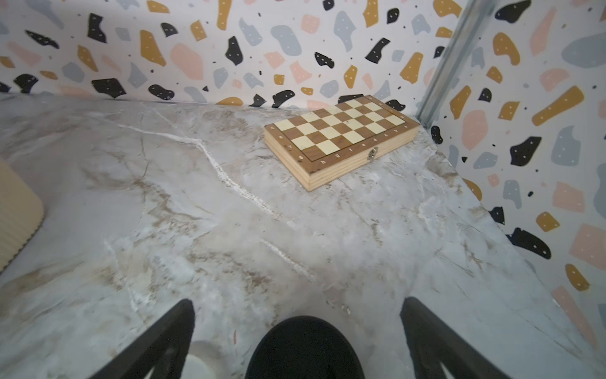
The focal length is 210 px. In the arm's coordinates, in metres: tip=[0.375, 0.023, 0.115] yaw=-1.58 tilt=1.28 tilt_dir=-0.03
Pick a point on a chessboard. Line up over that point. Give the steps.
Chessboard: at (331, 140)
Where the gripper would land: (290, 356)
Gap right in the image: about 0.051 m
Gap up in the image: about 0.237 m
Image right, in the arm's axes = (cos(yaw), sin(yaw)) = (cos(-1.58), sin(-1.58)) = (-0.009, -1.000)
Image up, in the arm's axes = (-sin(yaw), cos(yaw)) = (1.000, -0.009)
Move = gap right * image right + gap up * image up = 0.051 * (-0.009, -1.000) + 0.237 * (1.000, -0.009) = (0.237, -0.053) m
New position = tip + move = (0.375, 0.023) + (0.237, -0.053) = (0.612, -0.030) m
Length of the move = sqrt(0.237^2 + (-0.053)^2) = 0.243 m
Lined up to begin with (within 0.02 m)? 0.243 >= 0.02, so no
